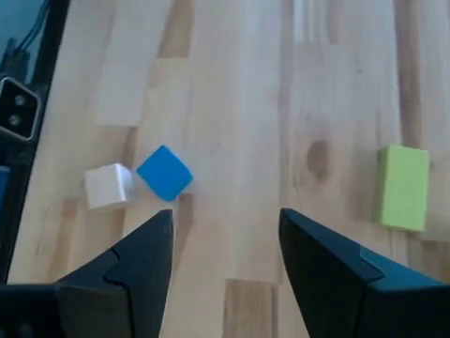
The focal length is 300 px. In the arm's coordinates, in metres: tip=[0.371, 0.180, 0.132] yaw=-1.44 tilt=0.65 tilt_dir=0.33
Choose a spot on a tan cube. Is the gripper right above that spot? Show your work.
Tan cube: pixel (108, 179)
Going straight down, the gripper lands at: (238, 241)
Error right in the image ≈ -0.097 m
Error up in the image ≈ 0.044 m
Image right, in the arm's axes = (cos(yaw), sin(yaw)) = (cos(-1.44), sin(-1.44)) = (0.130, -0.991)
Image up, in the arm's axes = (-sin(yaw), cos(yaw)) = (0.991, 0.130)
Move = error right × image right + error up × image up = -0.097 × (0.130, -0.991) + 0.044 × (0.991, 0.130) = (0.031, 0.102) m
Target = tip + move = (0.371, 0.180) + (0.031, 0.102) = (0.402, 0.282) m
Distance to move = √(0.031² + 0.102²) = 0.107 m
Lined up (within 0.02 m)? 0.107 ≥ 0.02, so no
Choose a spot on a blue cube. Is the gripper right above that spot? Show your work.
Blue cube: pixel (164, 173)
Going straight down, the gripper lands at: (238, 241)
Error right in the image ≈ -0.053 m
Error up in the image ≈ 0.048 m
Image right, in the arm's axes = (cos(yaw), sin(yaw)) = (cos(-1.44), sin(-1.44)) = (0.130, -0.991)
Image up, in the arm's axes = (-sin(yaw), cos(yaw)) = (0.991, 0.130)
Move = error right × image right + error up × image up = -0.053 × (0.130, -0.991) + 0.048 × (0.991, 0.130) = (0.041, 0.059) m
Target = tip + move = (0.371, 0.180) + (0.041, 0.059) = (0.412, 0.239) m
Distance to move = √(0.041² + 0.059²) = 0.072 m
Lined up (within 0.02 m)? 0.072 ≥ 0.02, so no
